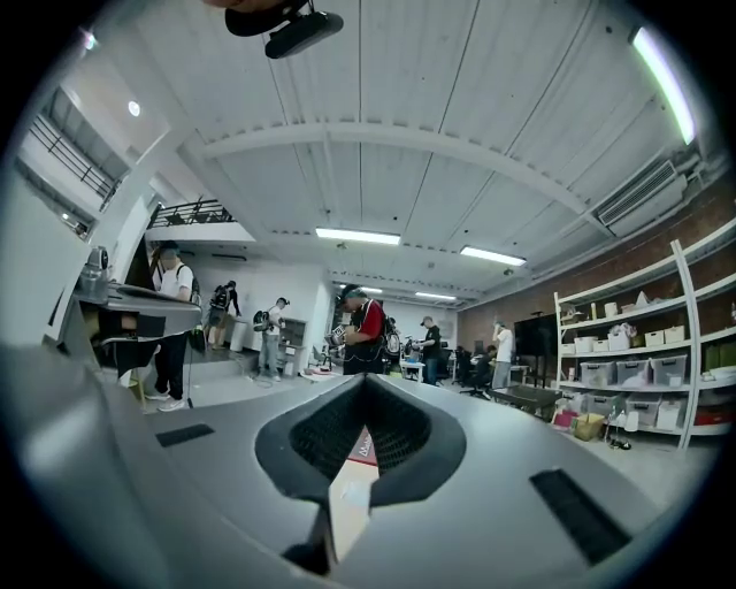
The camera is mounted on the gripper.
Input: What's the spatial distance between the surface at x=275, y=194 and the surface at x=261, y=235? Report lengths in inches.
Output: 47.1
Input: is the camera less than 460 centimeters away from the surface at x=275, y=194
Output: Yes.
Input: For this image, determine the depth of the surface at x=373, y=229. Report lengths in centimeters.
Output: 287.5
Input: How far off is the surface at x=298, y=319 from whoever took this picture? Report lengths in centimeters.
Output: 407.3
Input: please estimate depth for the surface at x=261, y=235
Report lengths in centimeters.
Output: 310.0
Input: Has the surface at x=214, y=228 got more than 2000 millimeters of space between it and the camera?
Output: Yes.
